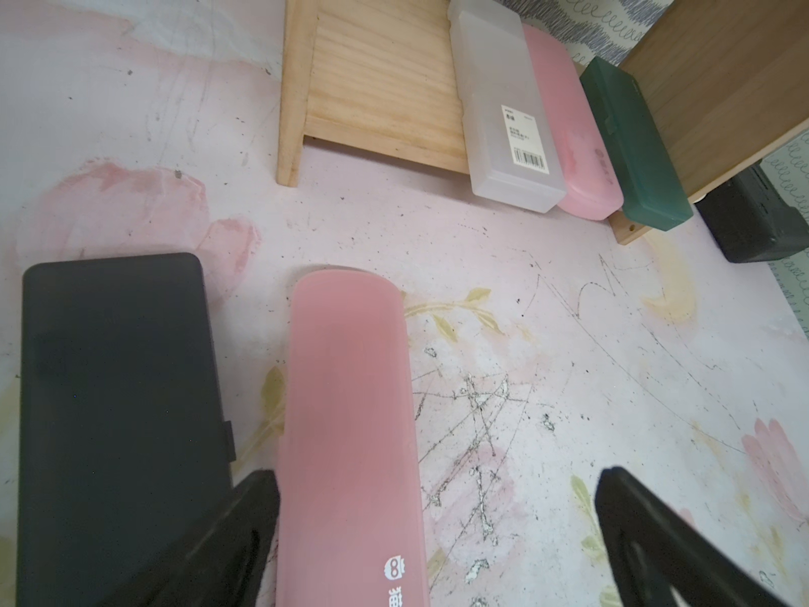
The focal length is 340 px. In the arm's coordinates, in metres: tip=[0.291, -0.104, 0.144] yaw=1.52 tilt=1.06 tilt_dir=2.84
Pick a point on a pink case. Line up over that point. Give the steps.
Pink case: at (351, 513)
Where the gripper would land: (356, 499)
Gap right in the image ≈ -0.002 m
Gap up in the image ≈ -0.006 m
Image right, in the arm's axes = (cos(yaw), sin(yaw)) = (cos(1.52), sin(1.52)) = (0.051, 0.999)
Image up, in the arm's axes = (-sin(yaw), cos(yaw)) = (-0.999, 0.051)
Move = gap right * image right + gap up * image up = -0.002 * (0.051, 0.999) + (-0.006) * (-0.999, 0.051) = (0.006, -0.002) m
Target = tip + move = (0.291, -0.104) + (0.006, -0.002) = (0.297, -0.106) m
Distance to move = sqrt(0.006^2 + (-0.002)^2) = 0.006 m
Lined up before the move (within 0.02 m)? 0.006 < 0.02, so yes
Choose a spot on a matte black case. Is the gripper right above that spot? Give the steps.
Matte black case: at (125, 445)
Where the gripper would land: (356, 499)
Gap right in the image ≈ -0.104 m
Gap up in the image ≈ 0.018 m
Image right, in the arm's axes = (cos(yaw), sin(yaw)) = (cos(1.52), sin(1.52)) = (0.051, 0.999)
Image up, in the arm's axes = (-sin(yaw), cos(yaw)) = (-0.999, 0.051)
Move = gap right * image right + gap up * image up = -0.104 * (0.051, 0.999) + 0.018 * (-0.999, 0.051) = (-0.023, -0.103) m
Target = tip + move = (0.291, -0.104) + (-0.023, -0.103) = (0.268, -0.207) m
Distance to move = sqrt((-0.023)^2 + (-0.103)^2) = 0.106 m
Lined up (within 0.02 m)? 0.106 >= 0.02, so no
